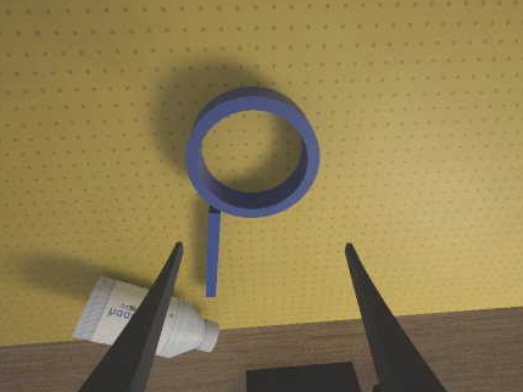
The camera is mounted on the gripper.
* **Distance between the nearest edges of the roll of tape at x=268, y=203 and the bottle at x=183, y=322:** 12.1 centimetres
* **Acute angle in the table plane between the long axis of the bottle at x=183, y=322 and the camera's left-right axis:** 31 deg
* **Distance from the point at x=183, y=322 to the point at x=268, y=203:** 14.5 centimetres
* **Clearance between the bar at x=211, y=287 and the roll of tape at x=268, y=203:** 0.9 centimetres
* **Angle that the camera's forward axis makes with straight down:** 33 deg
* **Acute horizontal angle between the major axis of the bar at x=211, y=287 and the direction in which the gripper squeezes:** 83 deg
